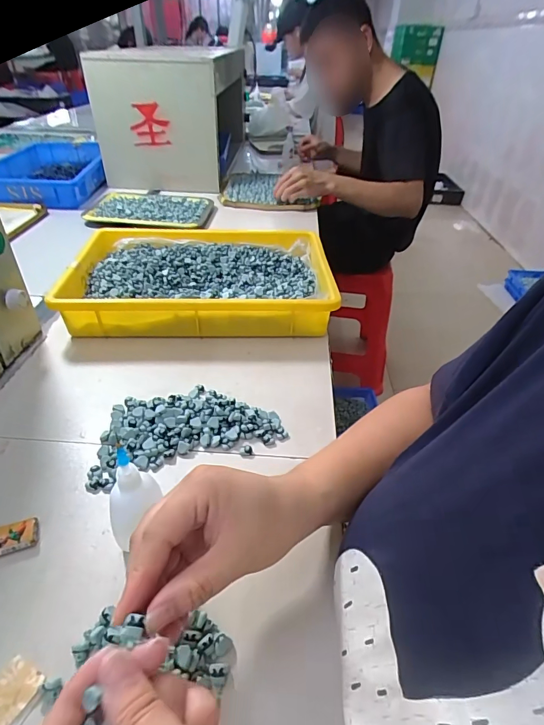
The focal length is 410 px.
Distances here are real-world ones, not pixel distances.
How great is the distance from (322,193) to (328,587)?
916mm

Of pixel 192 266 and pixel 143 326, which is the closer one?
pixel 143 326

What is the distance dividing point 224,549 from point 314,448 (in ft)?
0.658

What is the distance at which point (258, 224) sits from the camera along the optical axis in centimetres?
102.4

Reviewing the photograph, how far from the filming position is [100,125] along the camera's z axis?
1.005 meters

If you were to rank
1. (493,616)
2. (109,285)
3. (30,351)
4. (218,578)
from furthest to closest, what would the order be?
(109,285), (30,351), (218,578), (493,616)

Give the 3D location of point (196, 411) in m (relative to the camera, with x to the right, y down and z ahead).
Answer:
(-0.079, 0.051, 0.424)

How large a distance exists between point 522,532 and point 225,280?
1.778 feet

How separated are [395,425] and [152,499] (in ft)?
0.656

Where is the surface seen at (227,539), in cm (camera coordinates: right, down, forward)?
(-2.5, 9.8, 22.7)

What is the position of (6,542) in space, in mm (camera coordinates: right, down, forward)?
(-205, 139, 314)

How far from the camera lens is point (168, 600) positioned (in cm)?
20.4

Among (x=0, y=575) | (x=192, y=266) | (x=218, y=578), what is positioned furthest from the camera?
(x=192, y=266)

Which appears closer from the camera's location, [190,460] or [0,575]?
[0,575]

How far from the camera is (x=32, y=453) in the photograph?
0.395 metres

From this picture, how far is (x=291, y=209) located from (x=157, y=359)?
24.94 inches

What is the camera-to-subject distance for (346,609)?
0.766 feet

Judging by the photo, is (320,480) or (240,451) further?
(240,451)

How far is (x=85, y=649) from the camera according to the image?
0.263 meters

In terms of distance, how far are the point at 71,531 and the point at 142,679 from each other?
7.24 inches

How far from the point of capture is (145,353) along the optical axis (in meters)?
0.532

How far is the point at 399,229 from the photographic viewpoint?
1.245 meters

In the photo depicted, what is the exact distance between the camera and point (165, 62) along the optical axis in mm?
958
